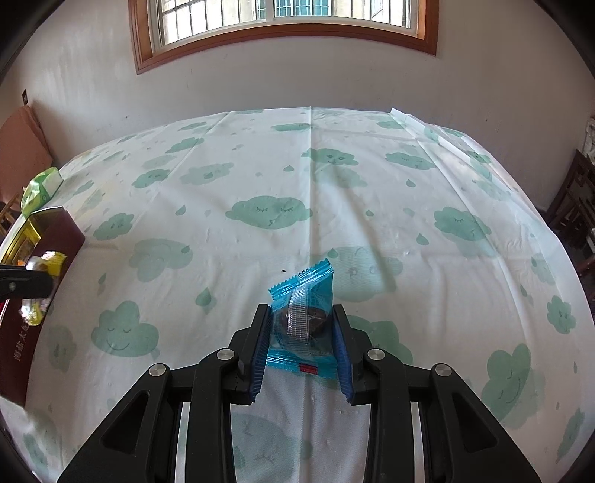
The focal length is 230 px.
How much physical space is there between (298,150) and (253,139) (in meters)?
0.082

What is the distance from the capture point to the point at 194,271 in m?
0.153

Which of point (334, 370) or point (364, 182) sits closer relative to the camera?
point (334, 370)

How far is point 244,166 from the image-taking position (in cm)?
24.7

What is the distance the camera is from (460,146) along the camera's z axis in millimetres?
319

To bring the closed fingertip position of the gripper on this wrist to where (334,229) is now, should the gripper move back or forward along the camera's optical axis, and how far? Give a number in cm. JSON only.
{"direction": "forward", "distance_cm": 4.6}

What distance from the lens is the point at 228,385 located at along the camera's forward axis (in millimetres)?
65

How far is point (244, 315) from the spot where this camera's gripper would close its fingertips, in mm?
33

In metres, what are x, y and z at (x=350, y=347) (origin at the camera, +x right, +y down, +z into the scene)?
(0.020, 0.037, 0.082)

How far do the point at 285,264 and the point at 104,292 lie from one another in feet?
0.516

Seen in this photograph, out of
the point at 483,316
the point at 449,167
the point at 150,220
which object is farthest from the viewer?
the point at 449,167

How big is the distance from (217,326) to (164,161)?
0.284 m

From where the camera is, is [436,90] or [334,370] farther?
[436,90]

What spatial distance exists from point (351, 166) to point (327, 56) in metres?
0.920

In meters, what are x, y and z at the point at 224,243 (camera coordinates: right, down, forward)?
(-0.056, -0.006, 0.169)

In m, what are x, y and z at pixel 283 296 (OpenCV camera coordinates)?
(-0.007, 0.022, 0.113)

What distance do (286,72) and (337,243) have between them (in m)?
1.040

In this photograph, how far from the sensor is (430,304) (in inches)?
5.13

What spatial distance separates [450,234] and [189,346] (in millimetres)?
218

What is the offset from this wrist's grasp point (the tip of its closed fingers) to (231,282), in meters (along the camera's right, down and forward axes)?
(-0.045, -0.016, 0.017)

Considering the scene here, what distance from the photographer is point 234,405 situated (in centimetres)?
9.7

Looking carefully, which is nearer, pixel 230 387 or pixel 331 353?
pixel 230 387

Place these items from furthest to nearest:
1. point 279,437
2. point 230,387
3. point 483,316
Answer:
point 483,316 > point 279,437 > point 230,387

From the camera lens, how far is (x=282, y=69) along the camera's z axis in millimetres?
800

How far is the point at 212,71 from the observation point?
800 mm

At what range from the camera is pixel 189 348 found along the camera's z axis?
11.7 centimetres

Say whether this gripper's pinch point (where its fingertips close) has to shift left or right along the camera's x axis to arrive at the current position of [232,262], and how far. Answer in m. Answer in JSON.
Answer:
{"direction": "left", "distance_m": 0.047}
